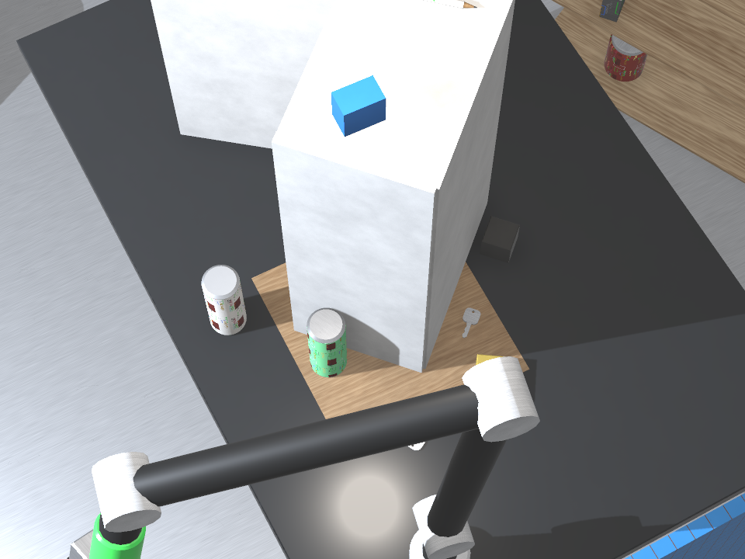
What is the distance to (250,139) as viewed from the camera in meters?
2.392

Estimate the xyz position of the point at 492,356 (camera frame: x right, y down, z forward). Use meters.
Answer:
(0.170, 0.109, 2.226)

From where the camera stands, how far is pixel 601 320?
2288 mm

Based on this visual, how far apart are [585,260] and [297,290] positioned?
1.503 ft

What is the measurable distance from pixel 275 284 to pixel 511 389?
778 millimetres

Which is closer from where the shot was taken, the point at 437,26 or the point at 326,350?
the point at 437,26

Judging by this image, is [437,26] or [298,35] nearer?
[437,26]

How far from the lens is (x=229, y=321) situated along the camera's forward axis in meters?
2.232

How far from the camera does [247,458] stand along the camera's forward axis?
1.657m

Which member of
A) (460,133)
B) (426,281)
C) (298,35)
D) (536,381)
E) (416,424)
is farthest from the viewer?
(536,381)

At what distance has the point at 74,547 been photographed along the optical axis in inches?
71.48

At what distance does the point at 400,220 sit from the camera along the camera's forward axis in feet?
6.069

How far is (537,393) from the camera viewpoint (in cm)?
224.0

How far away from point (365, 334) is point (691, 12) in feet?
4.732

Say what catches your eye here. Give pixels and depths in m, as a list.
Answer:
- can [327,341]: 2.131 m
- key [470,319]: 2.285 m

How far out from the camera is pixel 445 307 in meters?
2.249

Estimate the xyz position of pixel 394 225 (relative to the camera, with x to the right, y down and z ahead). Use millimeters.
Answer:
(26, -64, 1866)

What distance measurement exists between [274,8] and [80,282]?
1.399 m
